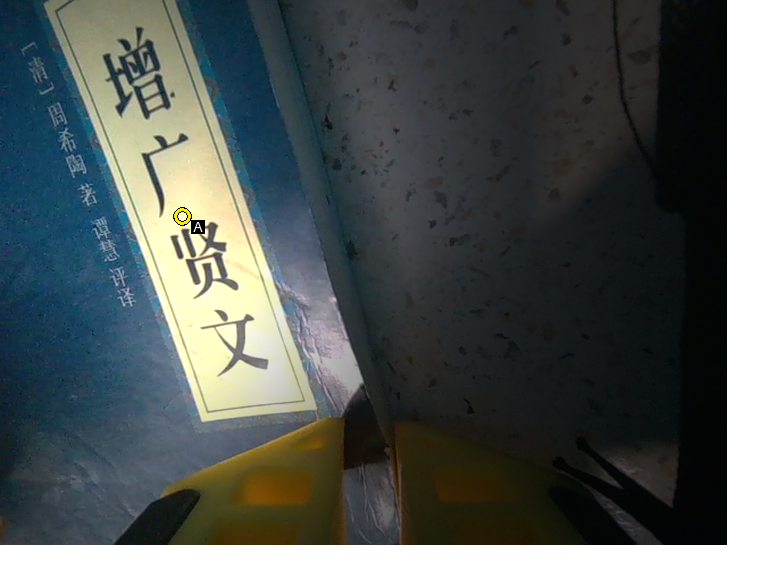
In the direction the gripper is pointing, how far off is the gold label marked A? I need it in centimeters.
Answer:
1.6 cm
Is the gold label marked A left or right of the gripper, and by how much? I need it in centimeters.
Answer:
left by 3.8 cm
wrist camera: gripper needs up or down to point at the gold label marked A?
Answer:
up
